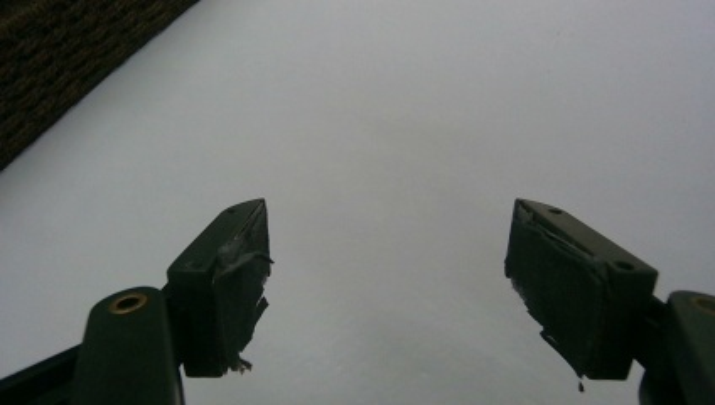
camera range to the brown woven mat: 28.1cm
